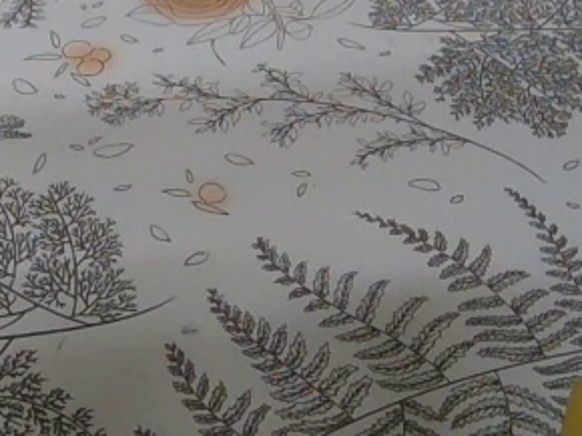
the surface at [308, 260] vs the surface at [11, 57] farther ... The surface at [11, 57].
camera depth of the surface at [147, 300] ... 19.4 cm.
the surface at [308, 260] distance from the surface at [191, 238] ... 3.0 cm.
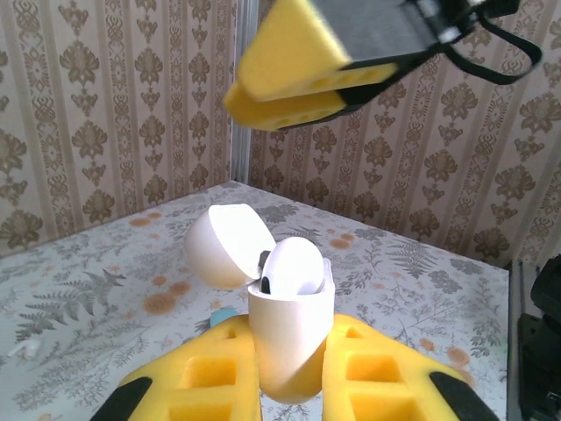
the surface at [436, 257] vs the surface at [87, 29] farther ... The surface at [436, 257].
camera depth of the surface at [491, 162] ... 68.1 cm.
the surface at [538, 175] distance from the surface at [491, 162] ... 8.4 cm.
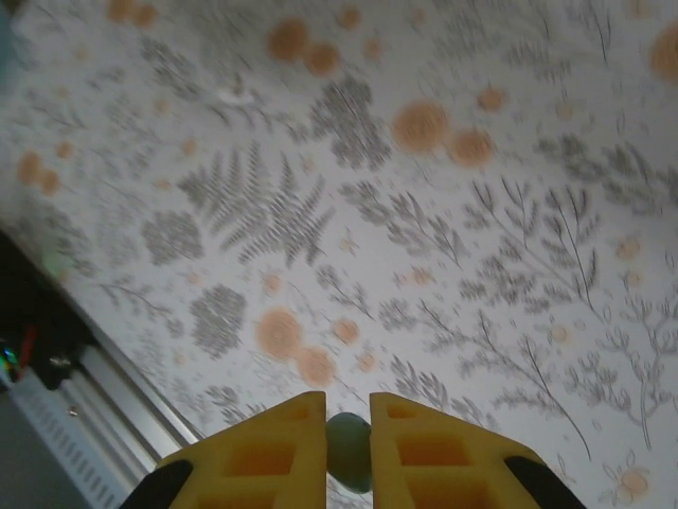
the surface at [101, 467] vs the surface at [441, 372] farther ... The surface at [101, 467].
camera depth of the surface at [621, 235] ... 25.9 cm.
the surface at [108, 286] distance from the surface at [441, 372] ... 32.2 cm.
